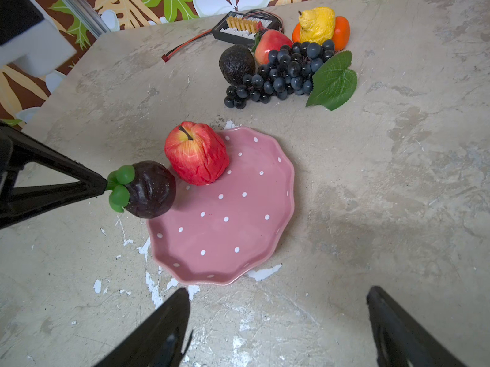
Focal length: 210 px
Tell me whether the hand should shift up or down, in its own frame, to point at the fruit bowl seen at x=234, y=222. down
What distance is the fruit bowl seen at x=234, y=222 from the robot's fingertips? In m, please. 0.164m
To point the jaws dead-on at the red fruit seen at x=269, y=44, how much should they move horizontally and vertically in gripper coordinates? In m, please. left by 0.012m and up by 0.125m
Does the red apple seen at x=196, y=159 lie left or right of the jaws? left
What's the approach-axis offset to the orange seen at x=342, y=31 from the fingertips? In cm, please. 32.7cm
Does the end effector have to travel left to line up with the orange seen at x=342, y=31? nope
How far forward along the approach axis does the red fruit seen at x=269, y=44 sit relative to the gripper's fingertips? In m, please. 0.320m
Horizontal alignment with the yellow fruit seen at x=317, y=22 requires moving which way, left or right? right
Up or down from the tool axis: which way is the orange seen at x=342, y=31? up
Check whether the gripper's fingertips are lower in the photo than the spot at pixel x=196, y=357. nope
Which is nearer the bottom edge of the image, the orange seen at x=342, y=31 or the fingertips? the fingertips
